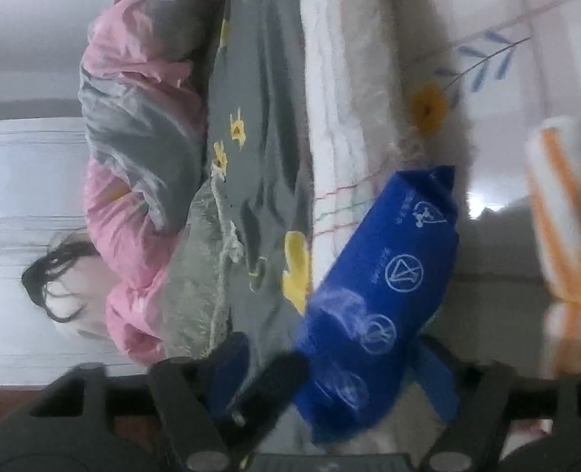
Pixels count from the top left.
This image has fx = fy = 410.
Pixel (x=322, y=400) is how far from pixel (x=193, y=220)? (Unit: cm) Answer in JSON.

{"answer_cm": 59.5}

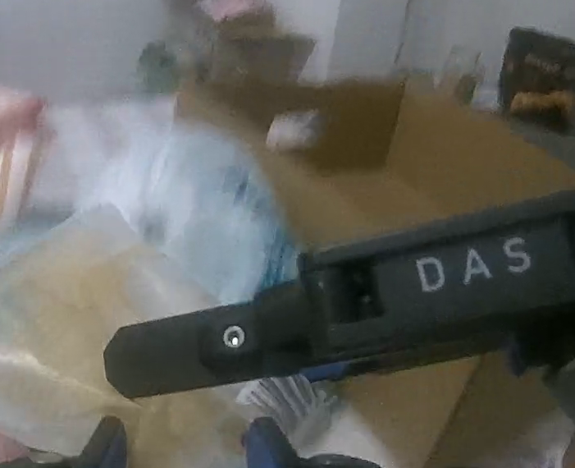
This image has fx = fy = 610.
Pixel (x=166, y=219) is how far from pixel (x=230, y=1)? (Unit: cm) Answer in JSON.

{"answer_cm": 187.6}

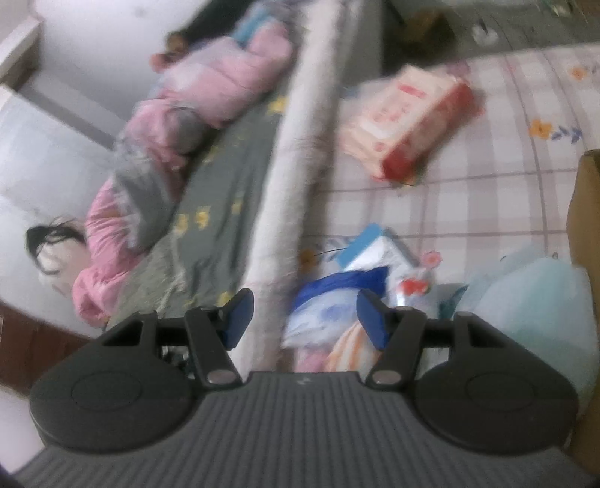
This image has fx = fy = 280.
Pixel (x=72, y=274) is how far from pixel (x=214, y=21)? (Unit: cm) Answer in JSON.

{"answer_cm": 181.9}

